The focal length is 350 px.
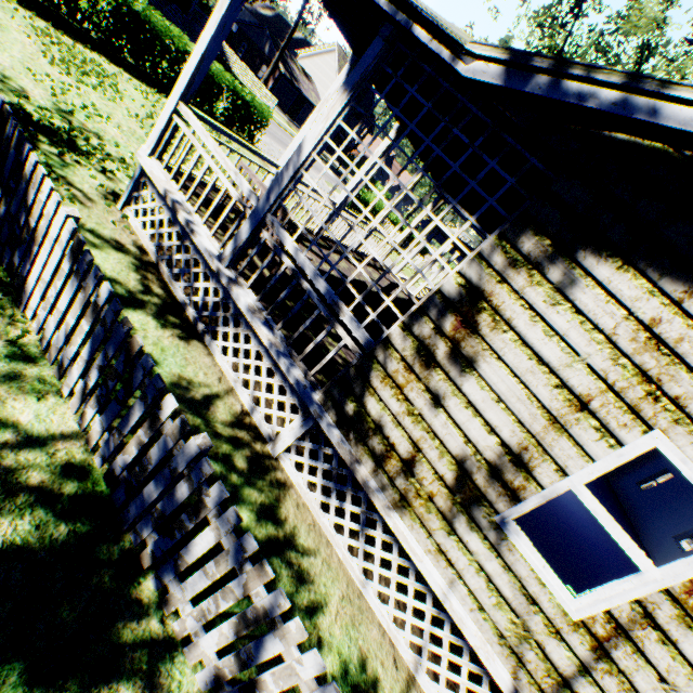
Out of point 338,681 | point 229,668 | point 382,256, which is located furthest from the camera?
point 382,256

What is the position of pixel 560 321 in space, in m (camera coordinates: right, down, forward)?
(1.90, -0.23, 3.07)

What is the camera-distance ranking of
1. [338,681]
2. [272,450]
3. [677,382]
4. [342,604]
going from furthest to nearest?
[272,450] → [342,604] → [338,681] → [677,382]

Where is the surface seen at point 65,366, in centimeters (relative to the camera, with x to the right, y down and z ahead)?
(-263, 19, 324)

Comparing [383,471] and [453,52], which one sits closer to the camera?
[453,52]

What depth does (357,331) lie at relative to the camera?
405cm

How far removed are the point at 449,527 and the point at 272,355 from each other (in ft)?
9.67

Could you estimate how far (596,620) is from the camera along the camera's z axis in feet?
10.0

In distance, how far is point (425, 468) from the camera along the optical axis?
3.71m

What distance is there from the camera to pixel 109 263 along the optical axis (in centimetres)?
495

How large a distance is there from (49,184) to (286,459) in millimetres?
3873

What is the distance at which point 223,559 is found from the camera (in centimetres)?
239

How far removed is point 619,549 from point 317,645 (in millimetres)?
11328

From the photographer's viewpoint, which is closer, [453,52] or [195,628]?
[195,628]

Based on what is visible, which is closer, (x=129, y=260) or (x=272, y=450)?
(x=272, y=450)

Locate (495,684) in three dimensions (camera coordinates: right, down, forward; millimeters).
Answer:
(2023, 4597, 4707)

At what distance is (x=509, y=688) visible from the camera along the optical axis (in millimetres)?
3318

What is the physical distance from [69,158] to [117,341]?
5.33 metres

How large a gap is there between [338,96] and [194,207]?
9.95 feet

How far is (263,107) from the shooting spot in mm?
16969

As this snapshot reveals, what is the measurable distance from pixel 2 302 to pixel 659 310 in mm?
5955

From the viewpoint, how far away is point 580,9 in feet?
60.3

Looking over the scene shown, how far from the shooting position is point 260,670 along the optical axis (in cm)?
296
